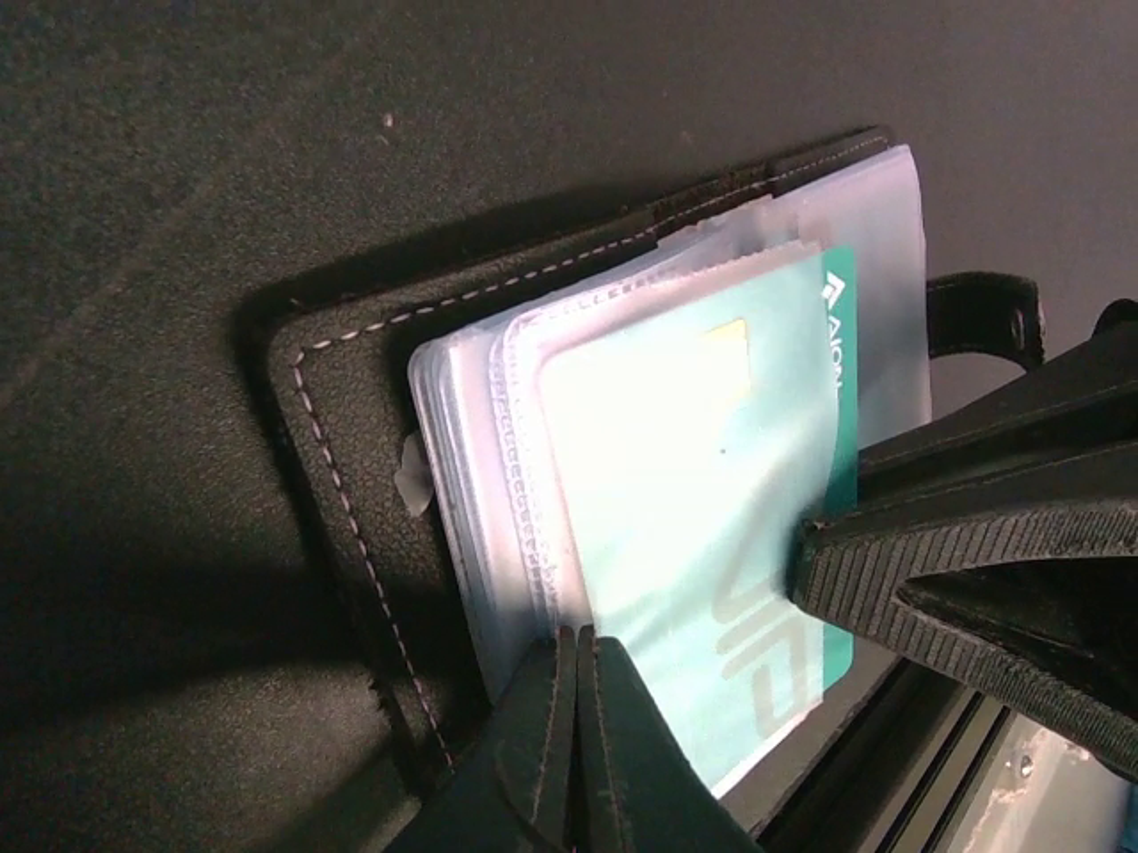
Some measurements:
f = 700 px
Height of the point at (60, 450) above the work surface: 0.0 centimeters
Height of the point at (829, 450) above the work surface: 1.9 centimeters
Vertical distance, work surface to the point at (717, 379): 1.6 centimeters
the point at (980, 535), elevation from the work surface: 4.4 centimeters
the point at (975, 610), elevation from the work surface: 4.0 centimeters
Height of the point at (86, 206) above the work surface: 0.0 centimeters
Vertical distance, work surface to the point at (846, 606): 2.6 centimeters
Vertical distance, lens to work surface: 7.5 centimeters
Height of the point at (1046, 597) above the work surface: 4.6 centimeters
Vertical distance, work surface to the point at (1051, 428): 4.6 centimeters
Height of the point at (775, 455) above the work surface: 1.7 centimeters
